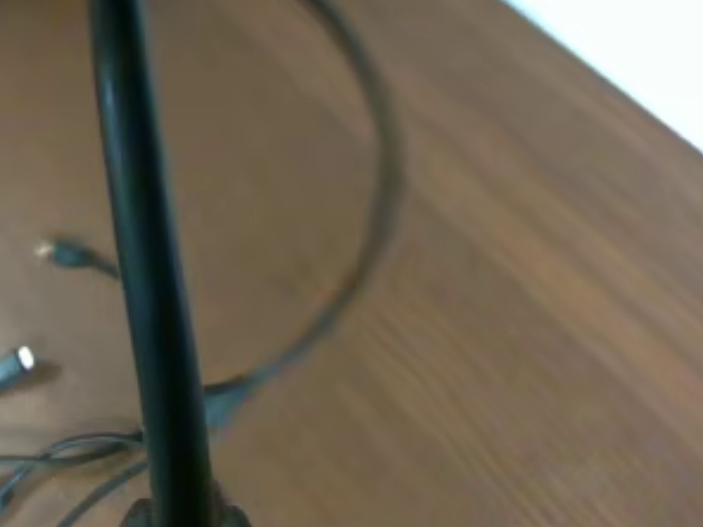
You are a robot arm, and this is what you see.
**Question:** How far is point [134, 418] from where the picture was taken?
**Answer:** It's about 0.468 meters away.

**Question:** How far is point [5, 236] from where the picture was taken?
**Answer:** It's about 0.513 meters away.

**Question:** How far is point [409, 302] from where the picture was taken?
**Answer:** It's about 0.503 meters away.

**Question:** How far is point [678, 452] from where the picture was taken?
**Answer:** It's about 0.473 meters away.

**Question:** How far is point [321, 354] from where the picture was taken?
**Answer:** It's about 0.488 meters away.

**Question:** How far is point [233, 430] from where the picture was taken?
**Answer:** It's about 0.469 meters away.

